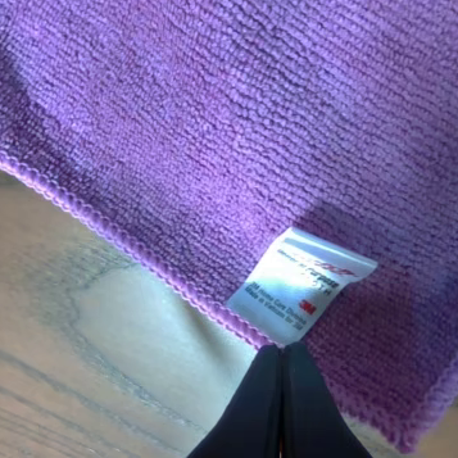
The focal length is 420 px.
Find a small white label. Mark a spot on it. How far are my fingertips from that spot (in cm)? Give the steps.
Where the fingertips would meet: at (280, 378), depth ≈ 9.5 cm
Small white label: at (305, 267), depth ≈ 10.2 cm
Ahead = object depth - fingertip depth = 10.2 - 9.5 = 0.7 cm
Right of the fingertips ≈ 0.6 cm
Down from the fingertips ≈ -2.5 cm
Distance = √(ahead² + right² + down²) = √(0.7² + 0.6² + (-2.5)²) = 2.7 cm
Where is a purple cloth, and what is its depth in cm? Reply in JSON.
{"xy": [420, 126], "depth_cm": 9.3}
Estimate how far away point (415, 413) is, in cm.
10.3
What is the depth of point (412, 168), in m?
0.095
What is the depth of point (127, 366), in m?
0.134
